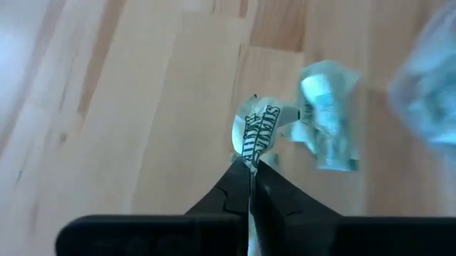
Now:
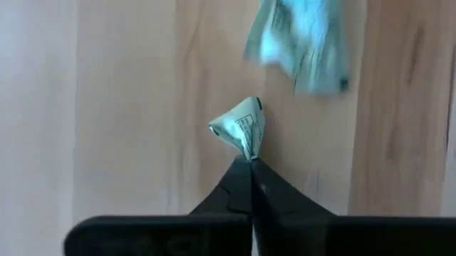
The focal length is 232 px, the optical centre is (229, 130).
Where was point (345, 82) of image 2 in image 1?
[354, 160]
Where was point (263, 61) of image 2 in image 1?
[293, 139]
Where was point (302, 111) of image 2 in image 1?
[322, 180]
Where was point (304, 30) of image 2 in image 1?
[323, 121]
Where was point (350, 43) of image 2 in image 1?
[357, 133]
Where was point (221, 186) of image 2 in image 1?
on the gripper
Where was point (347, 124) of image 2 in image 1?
[357, 194]
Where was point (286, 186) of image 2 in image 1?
on the gripper
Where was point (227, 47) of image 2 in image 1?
hidden
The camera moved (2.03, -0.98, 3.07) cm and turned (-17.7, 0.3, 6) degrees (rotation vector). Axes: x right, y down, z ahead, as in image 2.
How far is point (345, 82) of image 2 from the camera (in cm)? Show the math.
Same point in image 1: (354, 160)
Lens distortion: small
Without the rotation = (354, 160) rotated by (17.7, -0.3, -6) degrees = (353, 74)
Parallax in x = 353 − 345 = 8 px, too small to triangulate
Depth by eye ≈ 10.2 cm
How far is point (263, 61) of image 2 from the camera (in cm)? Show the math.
Same point in image 1: (293, 139)
Lens distortion: small
Without the rotation = (293, 139) rotated by (17.7, -0.3, -6) degrees = (291, 59)
Parallax in x = 291 − 263 = 28 px
Pixels from centre = 291 − 229 = 62 px
Depth = (focal length × move right − pixels from centre × move ahead) / parallax = (232 × 2.03 − 62 × 3.07) / 28 = (470.96 − 190.34) / 28 = 280.62 / 28 = 10.0 cm
